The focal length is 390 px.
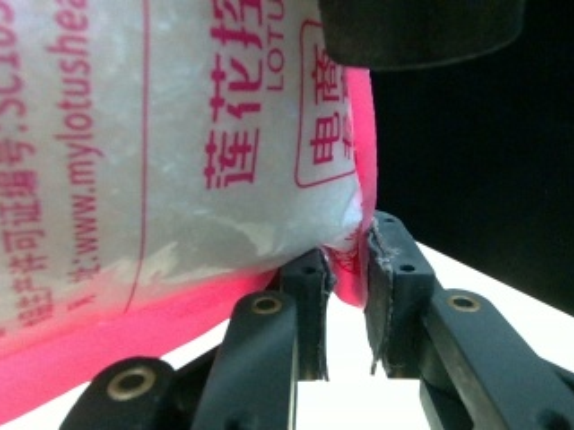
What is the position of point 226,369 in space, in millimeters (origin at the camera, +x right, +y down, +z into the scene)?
(-8, 22, 56)

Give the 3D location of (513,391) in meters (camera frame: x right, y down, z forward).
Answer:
(0.030, 0.023, 0.049)

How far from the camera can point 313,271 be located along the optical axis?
0.080 meters

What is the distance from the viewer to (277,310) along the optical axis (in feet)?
0.225

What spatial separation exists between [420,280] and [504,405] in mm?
29

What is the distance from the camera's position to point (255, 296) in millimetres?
74

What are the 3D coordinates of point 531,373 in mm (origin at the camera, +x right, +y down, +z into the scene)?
(34, 22, 51)

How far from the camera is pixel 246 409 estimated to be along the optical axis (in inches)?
1.93

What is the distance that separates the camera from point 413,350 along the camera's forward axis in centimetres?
7.8

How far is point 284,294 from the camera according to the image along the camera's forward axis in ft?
0.238

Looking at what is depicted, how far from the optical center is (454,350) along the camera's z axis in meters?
0.058

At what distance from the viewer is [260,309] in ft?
0.238

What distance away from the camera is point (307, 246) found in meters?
0.086
